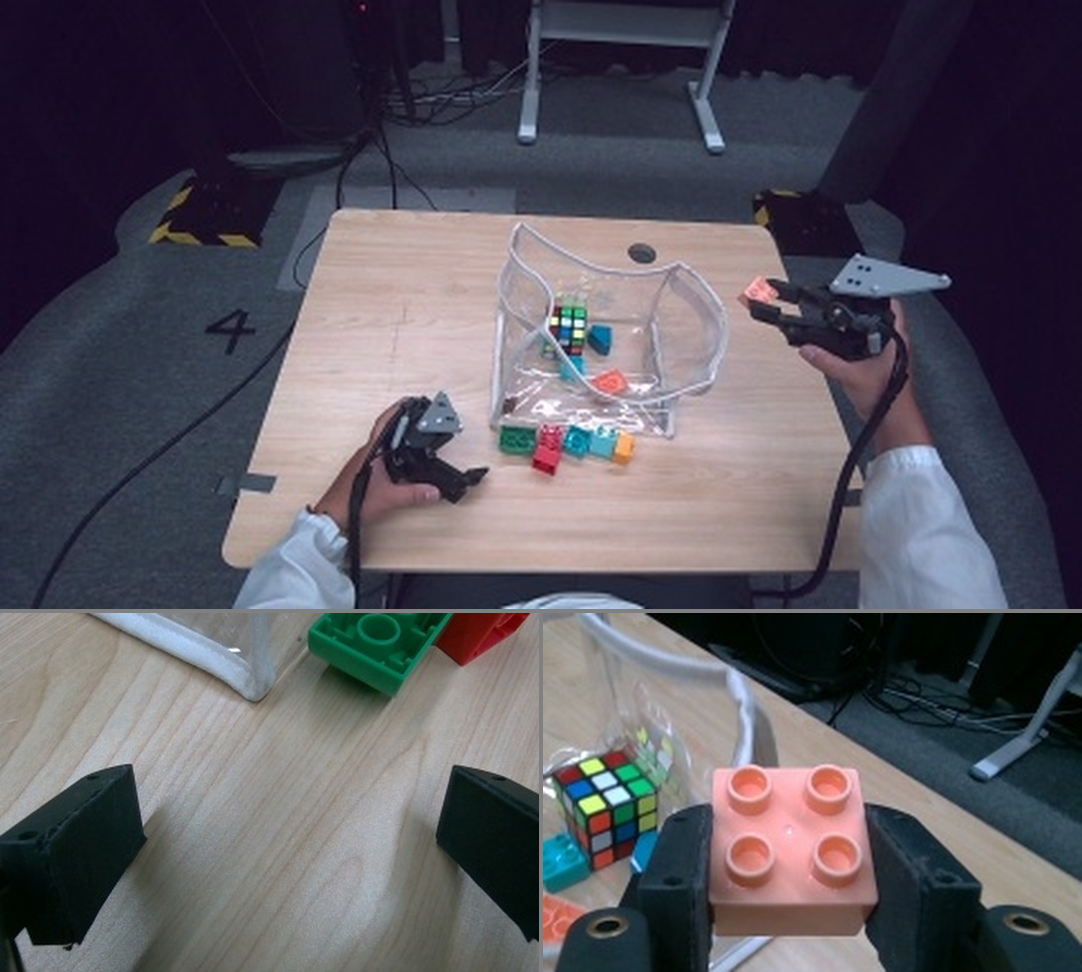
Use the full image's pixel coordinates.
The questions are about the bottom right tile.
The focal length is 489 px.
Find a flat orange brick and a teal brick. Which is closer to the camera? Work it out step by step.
Flat orange brick: pixel (543, 915), depth ≈ 30.4 cm
Teal brick: pixel (557, 863), depth ≈ 33.5 cm
Depths: 30.4 < 33.5
Answer: flat orange brick
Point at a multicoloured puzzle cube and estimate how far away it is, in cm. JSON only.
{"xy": [608, 804], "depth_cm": 33.1}
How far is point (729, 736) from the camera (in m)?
0.505
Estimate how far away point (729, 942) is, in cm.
32.9
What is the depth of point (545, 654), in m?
0.582
